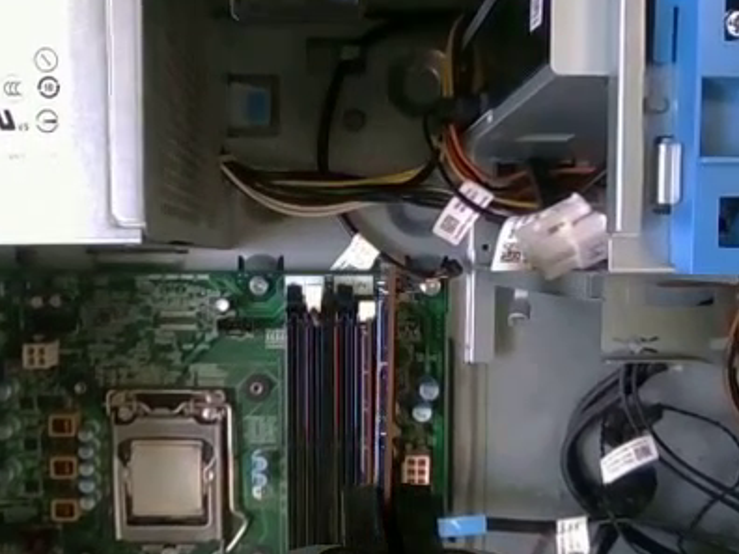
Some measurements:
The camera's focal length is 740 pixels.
Measured from the camera, the spot at [538, 385] is 0.33 meters away.
Measured in 3D, the distance from the spot at [325, 17] to the spot at [538, 385] is 0.21 meters.
The actual distance between the spot at [193, 107] and the spot at [114, 194] is close to 0.08 meters.
